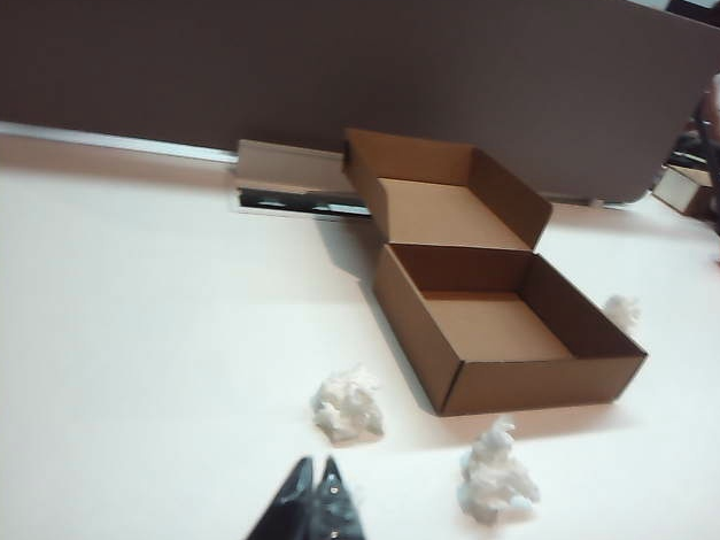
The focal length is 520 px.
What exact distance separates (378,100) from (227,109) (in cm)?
21.4

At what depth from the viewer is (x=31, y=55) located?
24.82 inches

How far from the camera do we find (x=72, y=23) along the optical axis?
0.618 meters

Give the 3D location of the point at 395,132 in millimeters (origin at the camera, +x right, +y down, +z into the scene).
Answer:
(55, -211, 799)

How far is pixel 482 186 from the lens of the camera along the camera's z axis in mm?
726

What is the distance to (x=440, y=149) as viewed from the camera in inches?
28.83

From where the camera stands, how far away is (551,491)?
0.401 meters

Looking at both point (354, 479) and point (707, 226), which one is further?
point (707, 226)

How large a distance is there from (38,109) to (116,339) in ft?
1.365

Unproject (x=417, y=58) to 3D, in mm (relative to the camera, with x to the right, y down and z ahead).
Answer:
(81, -298, 734)

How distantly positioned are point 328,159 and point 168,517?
553mm

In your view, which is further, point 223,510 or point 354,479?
point 354,479

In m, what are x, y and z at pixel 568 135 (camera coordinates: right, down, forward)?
(0.352, -0.227, 0.876)

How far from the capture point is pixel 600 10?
2.462ft

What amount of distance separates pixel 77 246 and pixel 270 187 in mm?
285

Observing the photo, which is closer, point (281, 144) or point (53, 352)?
point (53, 352)

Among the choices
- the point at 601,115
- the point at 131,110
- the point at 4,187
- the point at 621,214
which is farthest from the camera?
the point at 621,214

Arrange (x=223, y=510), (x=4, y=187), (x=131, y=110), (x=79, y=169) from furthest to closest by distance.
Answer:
(x=131, y=110) > (x=79, y=169) > (x=4, y=187) > (x=223, y=510)

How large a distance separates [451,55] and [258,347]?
0.517 metres

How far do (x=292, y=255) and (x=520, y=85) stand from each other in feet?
1.511

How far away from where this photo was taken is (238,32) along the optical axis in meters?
0.663

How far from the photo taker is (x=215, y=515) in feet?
1.066

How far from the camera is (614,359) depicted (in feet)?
1.537
